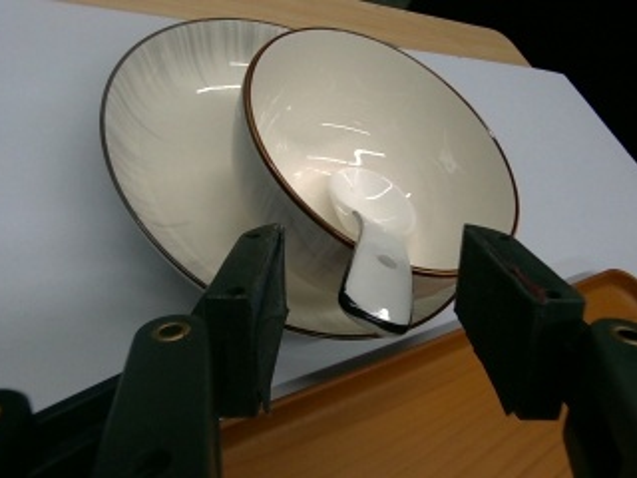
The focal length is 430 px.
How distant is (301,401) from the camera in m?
0.157

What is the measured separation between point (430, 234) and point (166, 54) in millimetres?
145

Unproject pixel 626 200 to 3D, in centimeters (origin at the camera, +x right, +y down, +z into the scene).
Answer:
(28.5, -3.6, 38.9)

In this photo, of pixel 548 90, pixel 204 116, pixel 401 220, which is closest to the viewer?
pixel 401 220

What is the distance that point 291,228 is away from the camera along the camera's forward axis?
0.129 metres

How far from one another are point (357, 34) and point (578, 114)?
37.9 cm

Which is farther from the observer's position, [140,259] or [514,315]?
[140,259]

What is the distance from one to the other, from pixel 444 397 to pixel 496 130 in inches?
9.62

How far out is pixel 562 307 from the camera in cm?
7.0

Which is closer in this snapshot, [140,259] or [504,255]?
[504,255]

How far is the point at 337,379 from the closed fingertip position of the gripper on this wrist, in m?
0.069

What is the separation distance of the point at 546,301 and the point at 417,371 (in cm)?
13.1

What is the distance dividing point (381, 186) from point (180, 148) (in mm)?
92

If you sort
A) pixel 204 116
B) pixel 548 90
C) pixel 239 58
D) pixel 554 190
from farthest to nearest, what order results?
pixel 548 90
pixel 554 190
pixel 239 58
pixel 204 116

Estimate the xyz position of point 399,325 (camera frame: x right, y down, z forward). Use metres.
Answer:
(0.019, 0.020, 0.100)

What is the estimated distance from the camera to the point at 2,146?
0.172 metres

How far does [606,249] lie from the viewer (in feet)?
1.068

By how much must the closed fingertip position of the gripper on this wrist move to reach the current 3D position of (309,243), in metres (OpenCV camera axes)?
(-0.015, -0.006, 0.016)

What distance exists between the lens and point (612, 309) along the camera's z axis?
0.279 m

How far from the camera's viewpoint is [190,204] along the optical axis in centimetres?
18.4

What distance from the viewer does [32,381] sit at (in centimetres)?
13.6

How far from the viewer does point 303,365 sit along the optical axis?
176 millimetres

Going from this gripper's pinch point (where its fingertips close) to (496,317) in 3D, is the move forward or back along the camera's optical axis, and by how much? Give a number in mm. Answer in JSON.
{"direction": "back", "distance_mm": 30}

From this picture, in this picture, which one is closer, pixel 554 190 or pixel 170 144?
pixel 170 144

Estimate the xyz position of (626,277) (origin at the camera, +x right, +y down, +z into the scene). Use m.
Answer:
(0.211, 0.027, 0.289)

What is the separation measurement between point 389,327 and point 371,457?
0.297 feet

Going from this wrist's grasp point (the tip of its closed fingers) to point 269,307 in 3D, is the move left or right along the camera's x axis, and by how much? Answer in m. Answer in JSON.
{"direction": "left", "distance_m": 0.022}
